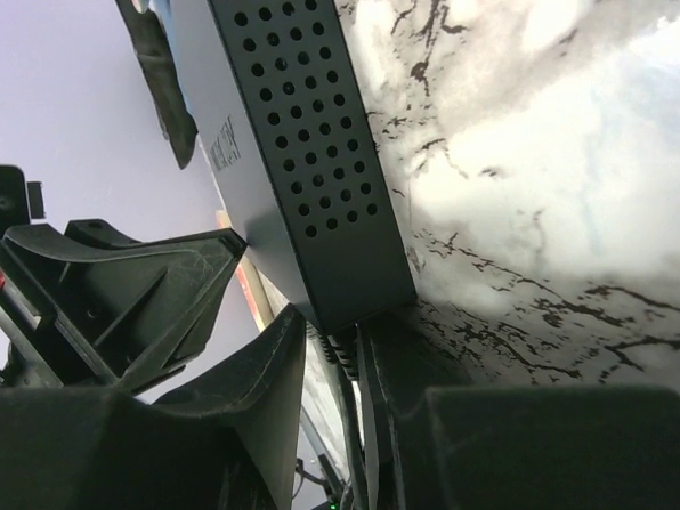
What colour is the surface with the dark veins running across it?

The surface is mostly white.

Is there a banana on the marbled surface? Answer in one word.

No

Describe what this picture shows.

A dark metal box with rows of round holes sits at the tips of black gripper fingers, over a white surface with dark vein-like markings.

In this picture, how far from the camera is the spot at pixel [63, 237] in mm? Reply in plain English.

Around 229 mm.

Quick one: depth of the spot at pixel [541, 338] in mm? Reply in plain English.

Roughly 69 mm.

